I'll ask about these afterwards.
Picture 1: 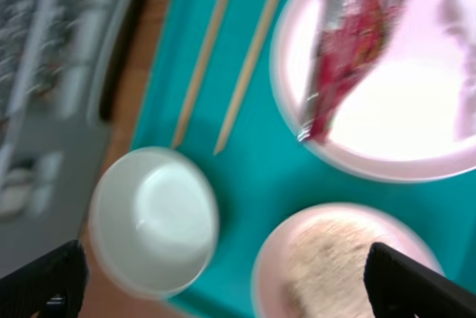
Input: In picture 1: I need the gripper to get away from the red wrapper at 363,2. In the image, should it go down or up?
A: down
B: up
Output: A
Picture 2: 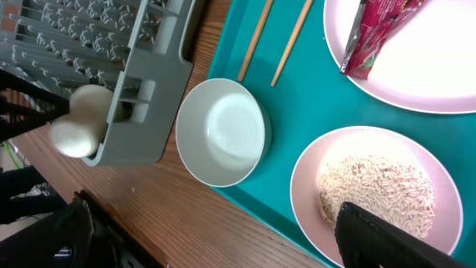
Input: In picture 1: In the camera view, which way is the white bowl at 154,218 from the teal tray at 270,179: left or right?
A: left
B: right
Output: A
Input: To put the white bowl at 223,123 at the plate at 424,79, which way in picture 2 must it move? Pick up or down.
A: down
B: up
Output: B
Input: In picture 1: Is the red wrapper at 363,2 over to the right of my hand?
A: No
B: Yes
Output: B
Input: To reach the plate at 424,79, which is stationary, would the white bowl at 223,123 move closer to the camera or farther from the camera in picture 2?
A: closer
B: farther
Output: A
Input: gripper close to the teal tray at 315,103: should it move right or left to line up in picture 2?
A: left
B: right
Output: B
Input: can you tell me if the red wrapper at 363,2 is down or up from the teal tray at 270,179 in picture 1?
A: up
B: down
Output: A
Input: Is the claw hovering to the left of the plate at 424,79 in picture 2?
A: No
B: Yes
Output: B
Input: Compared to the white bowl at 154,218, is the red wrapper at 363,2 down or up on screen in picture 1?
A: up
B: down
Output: A
